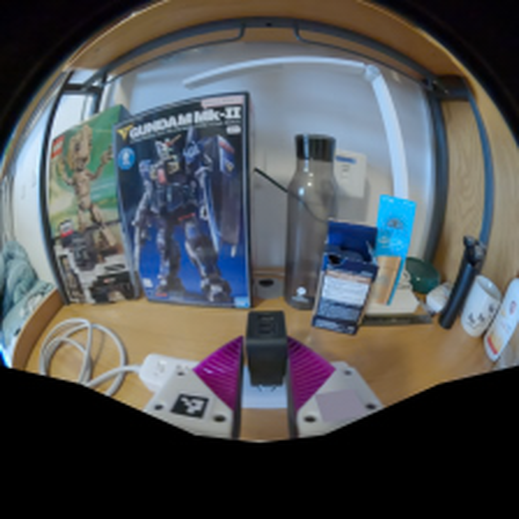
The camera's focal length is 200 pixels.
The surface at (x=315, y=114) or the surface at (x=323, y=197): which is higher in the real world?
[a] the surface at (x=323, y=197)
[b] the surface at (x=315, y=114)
[b] the surface at (x=315, y=114)

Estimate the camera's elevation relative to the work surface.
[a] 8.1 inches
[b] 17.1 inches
[a] 8.1 inches

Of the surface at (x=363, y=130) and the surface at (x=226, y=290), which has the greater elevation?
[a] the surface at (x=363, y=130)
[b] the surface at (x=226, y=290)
[a] the surface at (x=363, y=130)

